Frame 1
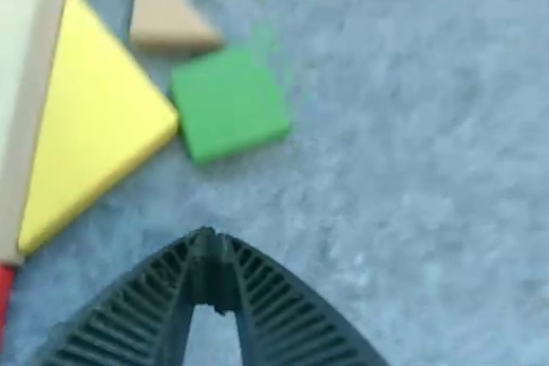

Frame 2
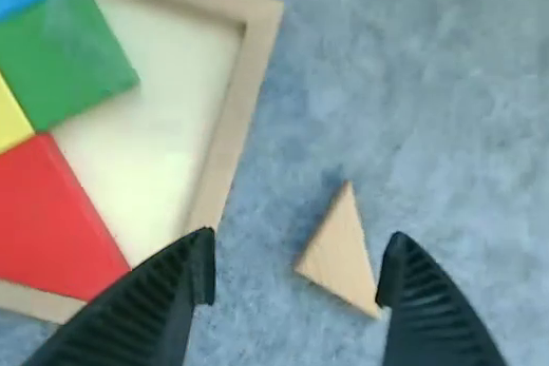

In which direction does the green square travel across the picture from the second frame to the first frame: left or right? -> right
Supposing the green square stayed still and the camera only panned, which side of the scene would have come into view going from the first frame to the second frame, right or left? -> right
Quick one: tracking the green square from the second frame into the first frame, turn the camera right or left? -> right
